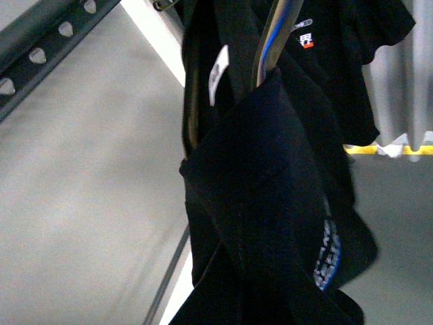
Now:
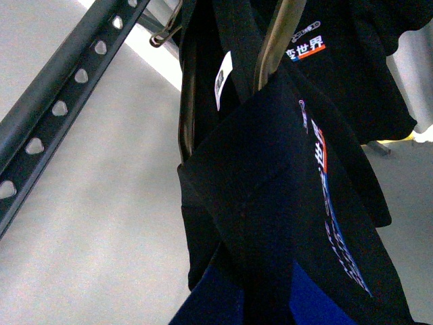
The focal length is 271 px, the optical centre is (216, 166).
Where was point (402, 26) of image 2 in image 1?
[380, 40]
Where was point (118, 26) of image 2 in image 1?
out of view
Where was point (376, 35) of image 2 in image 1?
[357, 43]
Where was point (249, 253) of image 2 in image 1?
on the gripper
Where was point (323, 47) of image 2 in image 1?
[311, 44]
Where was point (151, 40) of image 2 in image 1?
[154, 3]
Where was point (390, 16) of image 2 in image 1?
[371, 28]
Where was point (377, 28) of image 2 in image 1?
[360, 36]
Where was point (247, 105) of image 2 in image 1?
on the gripper
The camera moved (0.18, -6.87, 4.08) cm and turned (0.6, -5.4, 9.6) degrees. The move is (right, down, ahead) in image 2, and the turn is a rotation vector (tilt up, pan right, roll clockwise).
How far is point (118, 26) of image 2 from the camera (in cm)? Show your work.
Match in image 1: out of view, so can't triangulate
Depth: about 38.3 cm
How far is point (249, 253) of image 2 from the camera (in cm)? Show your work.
Match in image 1: it moves with the camera, so can't triangulate
Depth: about 6.9 cm
